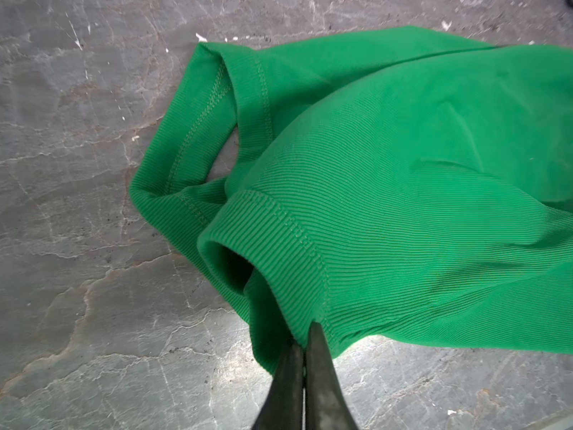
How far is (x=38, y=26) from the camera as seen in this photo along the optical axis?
0.169 metres

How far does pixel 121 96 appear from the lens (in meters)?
0.174

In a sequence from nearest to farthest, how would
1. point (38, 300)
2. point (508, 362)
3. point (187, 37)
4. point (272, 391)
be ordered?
point (272, 391) → point (38, 300) → point (187, 37) → point (508, 362)

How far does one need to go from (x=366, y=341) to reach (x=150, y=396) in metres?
0.150

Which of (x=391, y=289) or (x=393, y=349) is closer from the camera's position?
(x=391, y=289)

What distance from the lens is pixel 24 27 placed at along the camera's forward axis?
16.8 cm

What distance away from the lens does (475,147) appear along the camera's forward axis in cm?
20.6

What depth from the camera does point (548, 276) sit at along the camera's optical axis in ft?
0.667

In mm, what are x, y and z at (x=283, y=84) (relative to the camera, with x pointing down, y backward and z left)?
(-90, -175, 2)

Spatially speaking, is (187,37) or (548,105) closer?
(187,37)

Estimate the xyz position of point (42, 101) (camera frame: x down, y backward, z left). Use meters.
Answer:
(-0.069, -0.166, 0.156)

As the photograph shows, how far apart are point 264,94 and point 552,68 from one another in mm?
301

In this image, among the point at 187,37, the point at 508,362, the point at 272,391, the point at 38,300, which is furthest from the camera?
the point at 508,362

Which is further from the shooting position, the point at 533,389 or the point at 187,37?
the point at 533,389

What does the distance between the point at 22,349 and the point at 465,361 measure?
31.5 centimetres

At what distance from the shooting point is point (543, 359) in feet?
0.714

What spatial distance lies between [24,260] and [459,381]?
0.326 m

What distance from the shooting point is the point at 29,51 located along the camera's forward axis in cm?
16.7

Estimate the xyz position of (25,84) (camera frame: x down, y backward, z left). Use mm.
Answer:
(-78, -165, 166)

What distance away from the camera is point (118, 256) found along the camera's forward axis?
165 millimetres

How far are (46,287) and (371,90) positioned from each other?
0.235 metres

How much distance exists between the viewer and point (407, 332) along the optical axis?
0.585 ft

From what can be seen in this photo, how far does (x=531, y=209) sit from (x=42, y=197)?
37.3 cm
